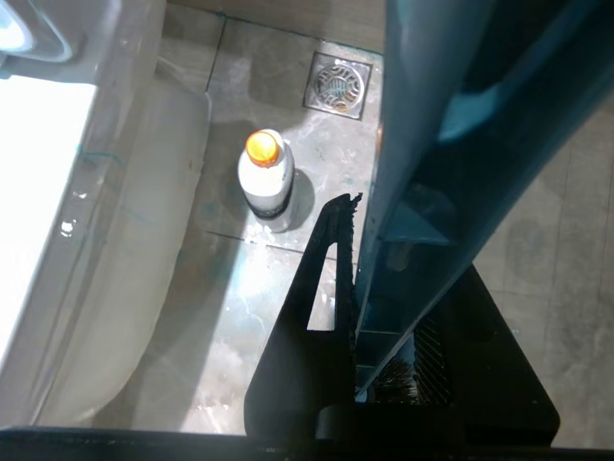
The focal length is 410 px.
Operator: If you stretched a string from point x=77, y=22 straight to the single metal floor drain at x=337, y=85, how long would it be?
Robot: 536 millimeters
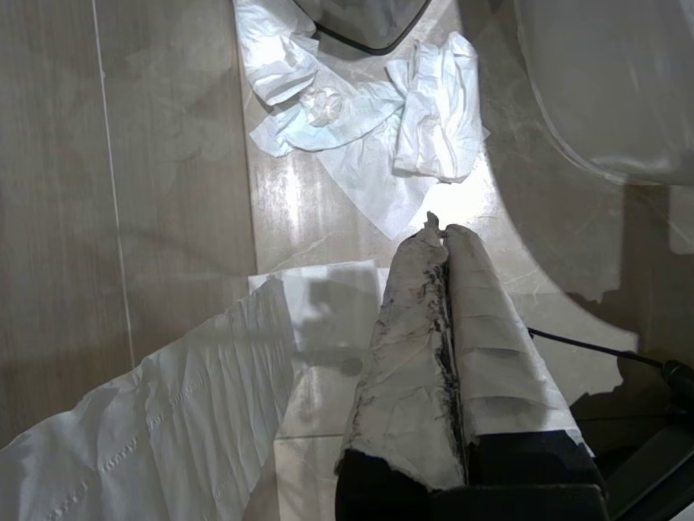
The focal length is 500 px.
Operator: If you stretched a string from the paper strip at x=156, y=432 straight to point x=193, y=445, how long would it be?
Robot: 36 millimeters
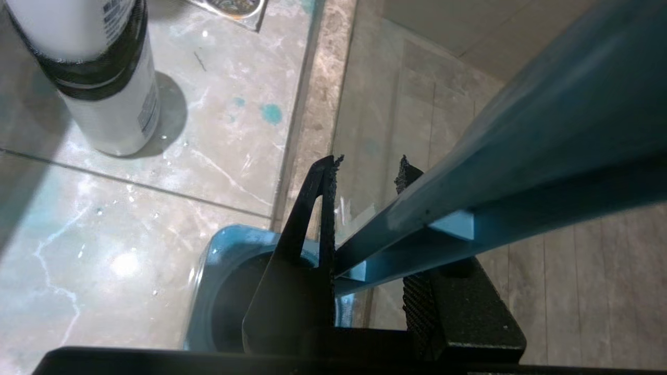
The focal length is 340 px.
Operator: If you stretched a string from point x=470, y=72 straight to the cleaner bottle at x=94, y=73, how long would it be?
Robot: 587 millimeters
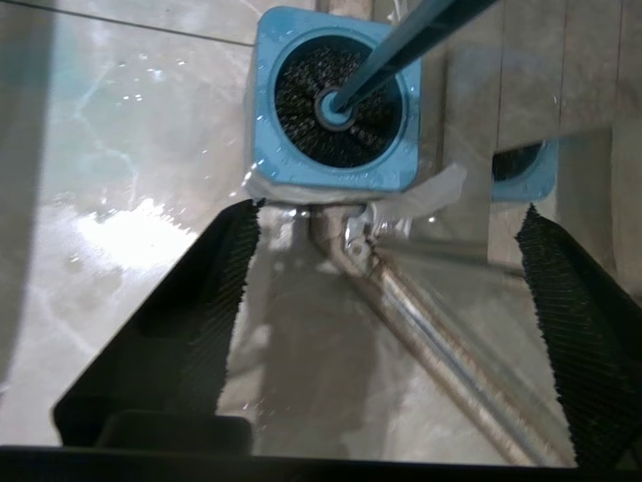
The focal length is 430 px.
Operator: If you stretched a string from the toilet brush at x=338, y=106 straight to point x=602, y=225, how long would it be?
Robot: 414 millimeters
